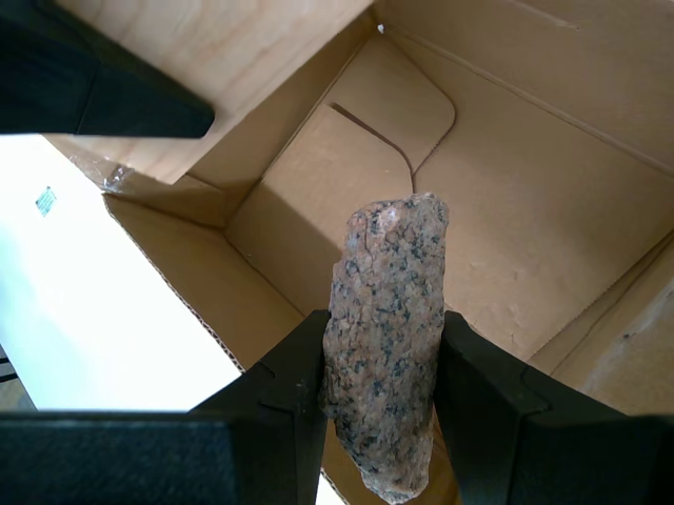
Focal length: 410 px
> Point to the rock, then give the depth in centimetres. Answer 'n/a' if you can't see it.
387,342, 8 cm
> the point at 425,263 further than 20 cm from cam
no
